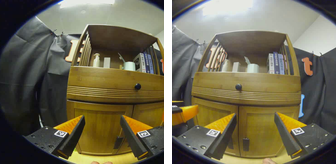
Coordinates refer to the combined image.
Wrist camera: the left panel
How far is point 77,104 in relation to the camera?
0.28m

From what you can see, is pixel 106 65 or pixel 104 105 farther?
pixel 106 65

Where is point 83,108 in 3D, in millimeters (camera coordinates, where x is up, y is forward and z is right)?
(-116, 273, 3)

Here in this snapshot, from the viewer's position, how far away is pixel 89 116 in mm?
271

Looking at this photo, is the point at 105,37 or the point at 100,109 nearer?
the point at 100,109

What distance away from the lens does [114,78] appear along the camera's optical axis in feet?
0.81

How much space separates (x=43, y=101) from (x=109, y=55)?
0.81 meters

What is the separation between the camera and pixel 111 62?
0.64 metres

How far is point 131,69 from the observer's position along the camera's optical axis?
1.234ft

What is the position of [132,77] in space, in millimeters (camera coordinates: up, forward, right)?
(23, 230, 193)

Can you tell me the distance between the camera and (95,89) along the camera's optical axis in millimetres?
262

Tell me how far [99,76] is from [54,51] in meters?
0.72

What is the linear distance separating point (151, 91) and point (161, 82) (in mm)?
85

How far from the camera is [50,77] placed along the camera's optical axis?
0.67m

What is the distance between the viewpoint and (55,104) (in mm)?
664

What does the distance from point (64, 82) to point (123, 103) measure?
0.58 metres

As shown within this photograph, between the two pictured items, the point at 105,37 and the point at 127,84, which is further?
the point at 105,37
